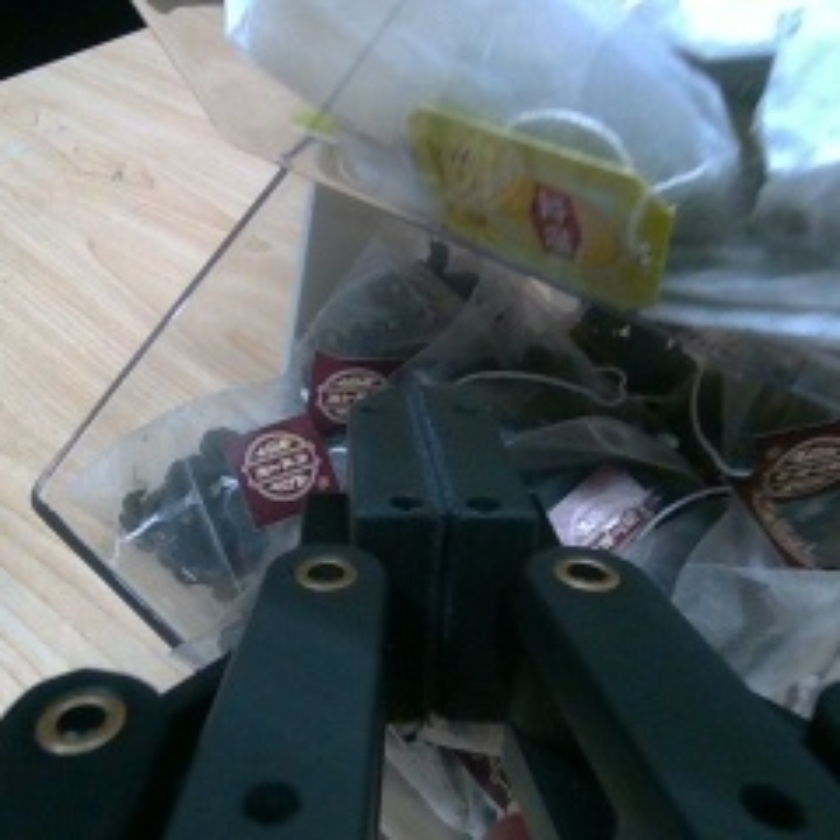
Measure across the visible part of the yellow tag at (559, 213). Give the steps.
True size ≈ 3.2 cm
Edges: (417, 158), (662, 253)
Size in the image = √((662 - 417)² + (253 - 158)²) = 263 px
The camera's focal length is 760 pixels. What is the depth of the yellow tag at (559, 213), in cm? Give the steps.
Distance from the camera = focal length × true size / size in the image = 760 × 3.2 / 263 = 9.2 cm
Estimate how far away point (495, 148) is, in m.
0.084
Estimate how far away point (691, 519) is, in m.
0.124
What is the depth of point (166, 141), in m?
0.402
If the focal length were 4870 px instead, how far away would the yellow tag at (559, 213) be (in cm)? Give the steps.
Distance from the camera = focal length × true size / size in the image = 4870 × 3.2 / 263 = 59.3 cm
